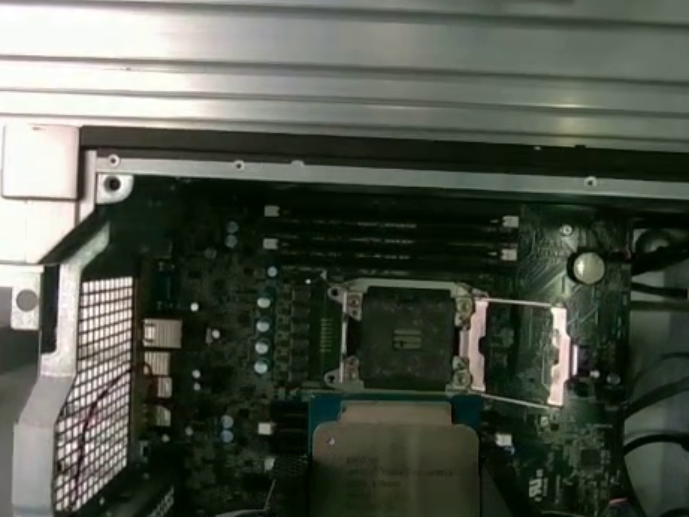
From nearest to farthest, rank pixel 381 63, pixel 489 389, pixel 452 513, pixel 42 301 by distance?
1. pixel 452 513
2. pixel 42 301
3. pixel 489 389
4. pixel 381 63

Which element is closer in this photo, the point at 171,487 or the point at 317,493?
the point at 317,493

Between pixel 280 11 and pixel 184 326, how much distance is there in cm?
22.1

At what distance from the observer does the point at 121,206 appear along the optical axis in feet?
0.825

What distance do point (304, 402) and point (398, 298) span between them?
9.0 centimetres

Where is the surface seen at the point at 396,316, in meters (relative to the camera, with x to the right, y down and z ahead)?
(0.033, 0.036, 0.378)

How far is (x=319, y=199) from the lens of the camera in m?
0.378

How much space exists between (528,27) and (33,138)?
0.317 m

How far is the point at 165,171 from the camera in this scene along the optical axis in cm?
23.4

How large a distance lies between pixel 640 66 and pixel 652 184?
21.4 cm

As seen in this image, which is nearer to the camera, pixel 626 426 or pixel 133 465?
pixel 133 465

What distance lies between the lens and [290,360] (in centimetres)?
37.9

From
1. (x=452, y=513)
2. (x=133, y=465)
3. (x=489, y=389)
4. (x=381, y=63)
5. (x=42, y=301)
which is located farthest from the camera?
(x=381, y=63)

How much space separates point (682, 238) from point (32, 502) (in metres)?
0.397

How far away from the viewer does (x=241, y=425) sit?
0.384m

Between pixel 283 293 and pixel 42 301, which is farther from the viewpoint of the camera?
pixel 283 293

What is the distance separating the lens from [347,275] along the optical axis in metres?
0.380

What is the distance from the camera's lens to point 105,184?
0.776 ft

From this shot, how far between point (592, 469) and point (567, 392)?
0.176ft

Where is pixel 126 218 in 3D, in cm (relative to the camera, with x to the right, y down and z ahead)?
(-9.6, -1.7, 26.2)

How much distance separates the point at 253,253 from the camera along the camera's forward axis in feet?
1.246

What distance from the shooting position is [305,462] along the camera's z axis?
15.2 cm

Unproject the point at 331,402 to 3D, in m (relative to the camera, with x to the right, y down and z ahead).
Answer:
(-0.003, 0.037, 0.155)
